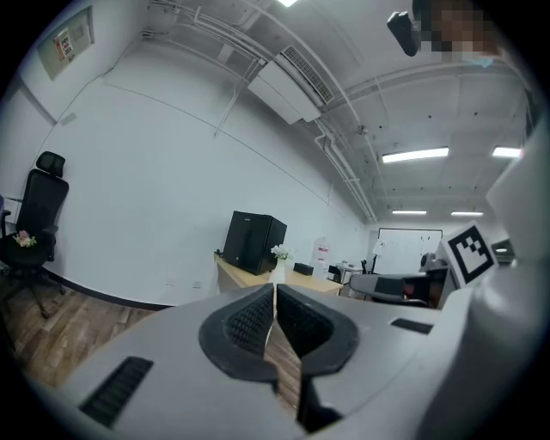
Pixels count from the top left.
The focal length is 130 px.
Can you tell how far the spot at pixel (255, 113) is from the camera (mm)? 1643 millimetres
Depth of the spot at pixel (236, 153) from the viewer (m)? 1.508 metres
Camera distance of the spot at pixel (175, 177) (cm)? 108.2 centimetres
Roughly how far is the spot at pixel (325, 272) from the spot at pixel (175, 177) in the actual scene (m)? 2.860 metres
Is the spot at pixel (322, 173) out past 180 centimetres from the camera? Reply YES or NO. YES
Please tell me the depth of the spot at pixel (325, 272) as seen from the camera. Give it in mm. 2441 millimetres
